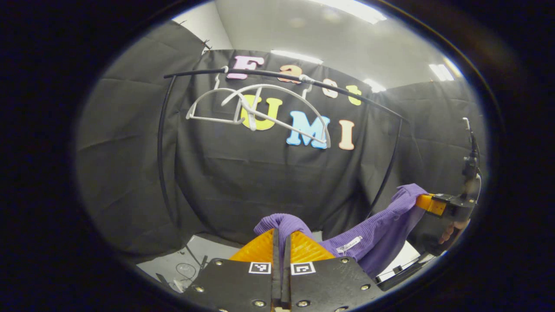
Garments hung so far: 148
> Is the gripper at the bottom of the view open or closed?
Closed, or nearly so
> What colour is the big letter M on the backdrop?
The letter M is light blue.
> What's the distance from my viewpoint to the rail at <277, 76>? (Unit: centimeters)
34.1
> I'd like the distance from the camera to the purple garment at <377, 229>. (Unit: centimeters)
16.0
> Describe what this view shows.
A wide, round fisheye view looks past a gripper toward a dark curtain with colourful letters on it. A piece of fabric is held at the gripper and stretches to another gripper on the right. A pale hanger hangs from a dark bar in front of the curtain.
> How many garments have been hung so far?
148 garments
